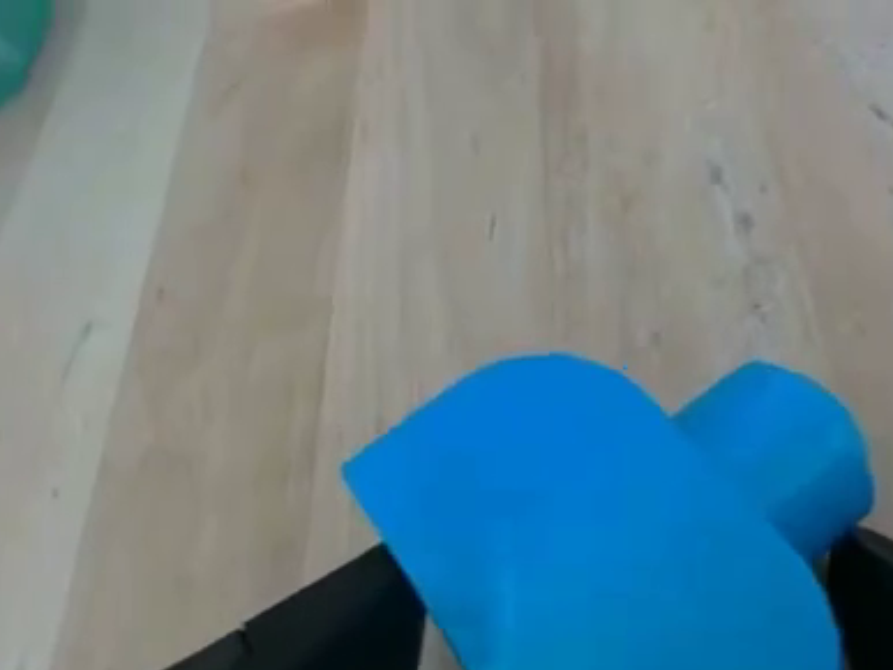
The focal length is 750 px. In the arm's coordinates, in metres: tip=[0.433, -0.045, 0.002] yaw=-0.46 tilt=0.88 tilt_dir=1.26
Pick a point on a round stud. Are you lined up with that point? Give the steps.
Round stud: at (792, 451)
Where the gripper would land if lowered vertically: (624, 554)
Error right in the picture ≈ 0.022 m
Error up in the picture ≈ 0.004 m
Picture right, in the arm's axes = (cos(yaw), sin(yaw)) = (cos(-0.46), sin(-0.46)) = (0.896, -0.444)
Picture up, in the arm's axes = (-sin(yaw), cos(yaw)) = (0.444, 0.896)
Move = error right × picture right + error up × picture up = 0.022 × (0.896, -0.444) + 0.004 × (0.444, 0.896) = (0.021, -0.006) m
New position = tip + move = (0.433, -0.045) + (0.021, -0.006) = (0.454, -0.051) m
Distance to move = √(0.021² + (-0.006)²) = 0.022 m
Lined up (within 0.02 m)? 0.022 ≥ 0.02, so no
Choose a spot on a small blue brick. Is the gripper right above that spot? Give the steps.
Small blue brick: at (608, 587)
Where the gripper would land if lowered vertically: (624, 554)
Error right in the picture ≈ 0.001 m
Error up in the picture ≈ -0.014 m
Picture right, in the arm's axes = (cos(yaw), sin(yaw)) = (cos(-0.46), sin(-0.46)) = (0.896, -0.444)
Picture up, in the arm's axes = (-sin(yaw), cos(yaw)) = (0.444, 0.896)
Move = error right × picture right + error up × picture up = 0.001 × (0.896, -0.444) + (-0.014) × (0.444, 0.896) = (-0.005, -0.013) m
New position = tip + move = (0.433, -0.045) + (-0.005, -0.013) = (0.428, -0.058) m
Distance to move = √((-0.005)² + (-0.013)²) = 0.014 m
Lined up (within 0.02 m)? 0.014 < 0.02, so yes
